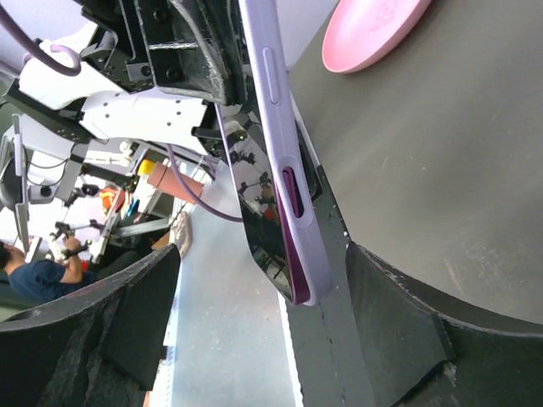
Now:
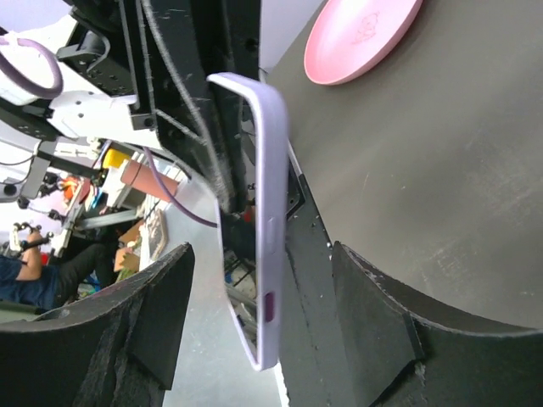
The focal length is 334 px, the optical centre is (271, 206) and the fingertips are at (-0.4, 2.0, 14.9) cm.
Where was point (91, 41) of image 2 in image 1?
[106, 39]
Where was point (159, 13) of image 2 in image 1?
out of view
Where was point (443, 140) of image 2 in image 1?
[465, 115]
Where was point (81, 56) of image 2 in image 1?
[99, 53]
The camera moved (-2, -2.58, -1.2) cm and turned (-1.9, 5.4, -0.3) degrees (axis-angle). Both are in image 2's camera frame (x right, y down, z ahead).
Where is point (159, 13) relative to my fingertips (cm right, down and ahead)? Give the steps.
In image 1: out of view, so can't triangulate
Depth by eye ≈ 15.0 cm
Right of the camera = (x - centre x) · depth / focal length = (159 - 271) · 15.0 / 334 = -5.0 cm
Down from the camera = (y - centre y) · depth / focal length = (13 - 206) · 15.0 / 334 = -8.7 cm
From the fingertips = (right, down, depth) - fingertips = (-5.0, -8.7, 15.0) - (-0.4, 2.0, 14.9) = (-4.6, -10.7, 0.1) cm
Would closing now pinch that exact spot? no
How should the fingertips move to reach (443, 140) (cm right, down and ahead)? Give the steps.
In image 1: (465, 115)
Lens distortion: small
Without the rotation = (465, 115) rotated by (1.9, -5.4, 0.3) degrees = (427, 109)
Shift in y = 109 - 140 = -31 px
Pixels from centre = 109 - 206 = -97 px
Depth = (focal length · move down - pixels from centre · move ahead) / shift = (334 · (-2.58) - (-97) · (-1.2)) / (-31) = (-861.72 - 116.4) / (-31) = -978.12 / (-31) = 31.6 cm
Right of the camera ≈ 16.5 cm
Down from the camera ≈ -6.3 cm
From the fingertips = (right, down, depth) - fingertips = (16.5, -6.3, 31.6) - (-0.4, 2.0, 14.9) = (16.9, -8.3, 16.7) cm
Would closing now pinch that exact spot? no
